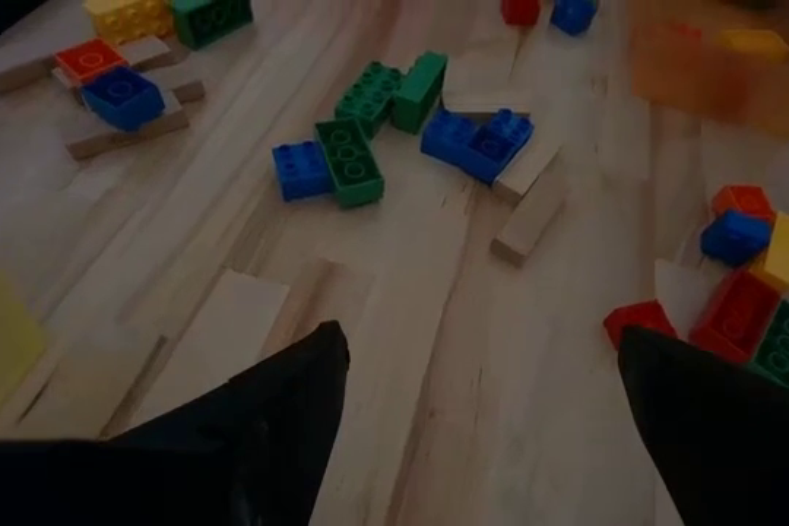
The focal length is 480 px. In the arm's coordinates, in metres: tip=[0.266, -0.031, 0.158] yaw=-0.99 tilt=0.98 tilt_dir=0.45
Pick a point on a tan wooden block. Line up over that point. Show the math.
Tan wooden block: pixel (513, 243)
Going straight down, the gripper lands at: (409, 488)
Offset right in the image: about 0.059 m
Offset up in the image: about 0.148 m
Image right, in the arm's axes = (cos(yaw), sin(yaw)) = (cos(-0.99), sin(-0.99)) = (0.549, -0.836)
Image up, in the arm's axes = (-sin(yaw), cos(yaw)) = (0.836, 0.549)
Move = offset right * image right + offset up * image up = 0.059 * (0.549, -0.836) + 0.148 * (0.836, 0.549) = (0.156, 0.032) m
New position = tip + move = (0.266, -0.031) + (0.156, 0.032) = (0.422, 0.001) m
Length of the move = sqrt(0.156^2 + 0.032^2) = 0.159 m
Already lined up (within 0.02 m)? 0.159 >= 0.02, so no
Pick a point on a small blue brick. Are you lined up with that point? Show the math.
Small blue brick: pixel (738, 234)
Going straight down, the gripper lands at: (409, 488)
Offset right in the image: about 0.220 m
Offset up in the image: about 0.164 m
Image right, in the arm's axes = (cos(yaw), sin(yaw)) = (cos(-0.99), sin(-0.99)) = (0.549, -0.836)
Image up, in the arm's axes = (-sin(yaw), cos(yaw)) = (0.836, 0.549)
Move = offset right * image right + offset up * image up = 0.220 * (0.549, -0.836) + 0.164 * (0.836, 0.549) = (0.258, -0.094) m
New position = tip + move = (0.266, -0.031) + (0.258, -0.094) = (0.524, -0.125) m
Length of the move = sqrt(0.258^2 + (-0.094)^2) = 0.275 m
Lined up (within 0.02 m)? 0.275 >= 0.02, so no
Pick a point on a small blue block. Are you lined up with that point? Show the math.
Small blue block: pixel (120, 95)
Going straight down, the gripper lands at: (409, 488)
Offset right in the image: about -0.202 m
Offset up in the image: about 0.215 m
Image right, in the arm's axes = (cos(yaw), sin(yaw)) = (cos(-0.99), sin(-0.99)) = (0.549, -0.836)
Image up, in the arm's axes = (-sin(yaw), cos(yaw)) = (0.836, 0.549)
Move = offset right * image right + offset up * image up = -0.202 * (0.549, -0.836) + 0.215 * (0.836, 0.549) = (0.069, 0.287) m
New position = tip + move = (0.266, -0.031) + (0.069, 0.287) = (0.335, 0.256) m
Length of the move = sqrt(0.069^2 + 0.287^2) = 0.295 m
Lined up (within 0.02 m)? 0.295 >= 0.02, so no
